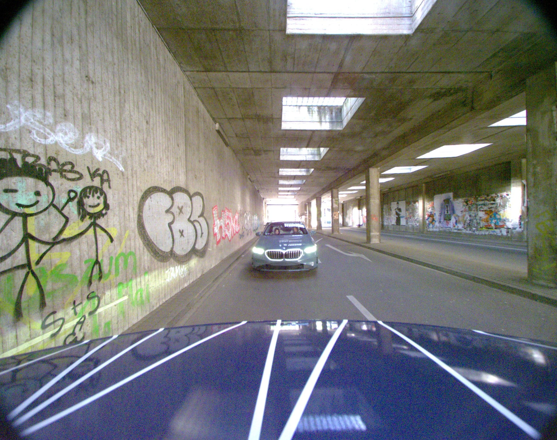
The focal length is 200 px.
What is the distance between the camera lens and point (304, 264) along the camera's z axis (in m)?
5.00

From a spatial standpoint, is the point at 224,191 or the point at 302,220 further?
the point at 302,220

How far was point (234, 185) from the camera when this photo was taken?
977 cm

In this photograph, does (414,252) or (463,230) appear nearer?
(414,252)

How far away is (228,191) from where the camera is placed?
872 cm

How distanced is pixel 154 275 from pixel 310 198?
2683cm

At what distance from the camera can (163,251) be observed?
3.61 metres

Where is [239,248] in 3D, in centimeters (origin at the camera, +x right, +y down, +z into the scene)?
(-220, 142, 1072)

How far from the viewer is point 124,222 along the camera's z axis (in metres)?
2.75

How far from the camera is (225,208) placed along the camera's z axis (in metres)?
8.08

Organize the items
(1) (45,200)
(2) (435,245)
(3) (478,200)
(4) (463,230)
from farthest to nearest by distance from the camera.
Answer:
(4) (463,230), (3) (478,200), (2) (435,245), (1) (45,200)

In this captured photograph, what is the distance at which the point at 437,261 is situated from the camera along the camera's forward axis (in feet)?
21.6

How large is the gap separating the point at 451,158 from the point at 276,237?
11.4 metres

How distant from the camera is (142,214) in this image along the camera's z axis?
3.11m

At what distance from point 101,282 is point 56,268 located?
549 mm

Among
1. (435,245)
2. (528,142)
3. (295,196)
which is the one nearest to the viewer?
(528,142)

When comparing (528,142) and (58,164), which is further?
(528,142)

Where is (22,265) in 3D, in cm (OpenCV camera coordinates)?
(-215, 37, 164)

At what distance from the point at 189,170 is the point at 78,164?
2.72m

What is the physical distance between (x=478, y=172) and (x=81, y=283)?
19.2 meters

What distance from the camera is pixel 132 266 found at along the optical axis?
112 inches

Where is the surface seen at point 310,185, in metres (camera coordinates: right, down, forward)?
(3.01, -3.51, 18.88)

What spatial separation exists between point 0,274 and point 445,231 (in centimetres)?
2088
